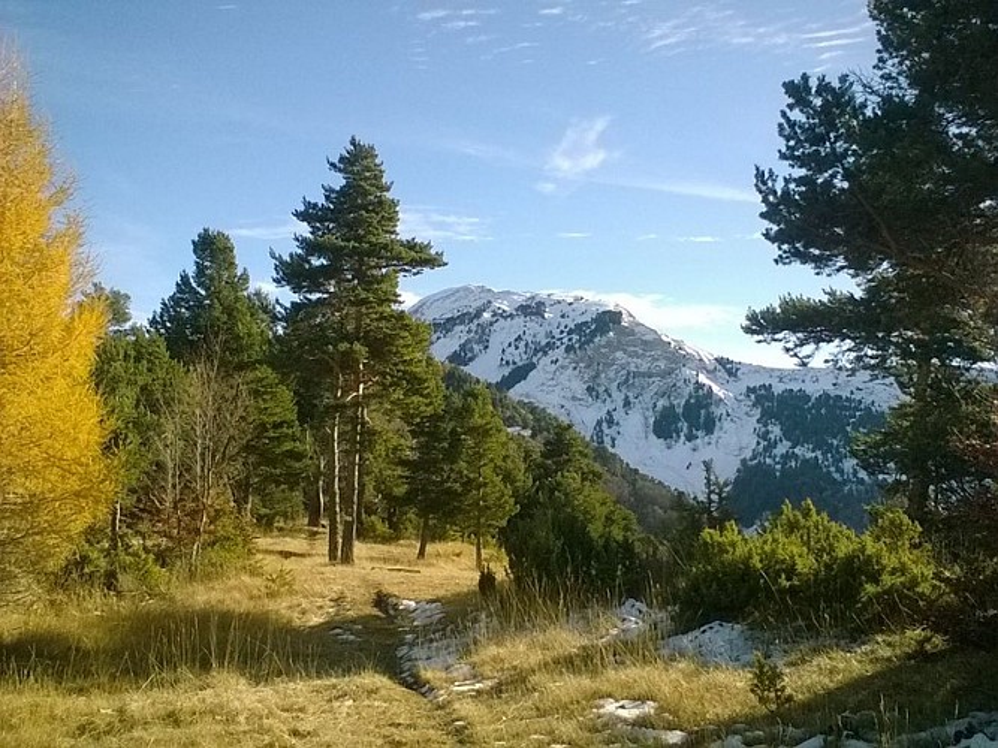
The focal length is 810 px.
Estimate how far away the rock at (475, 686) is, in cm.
696.9
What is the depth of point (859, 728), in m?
4.453
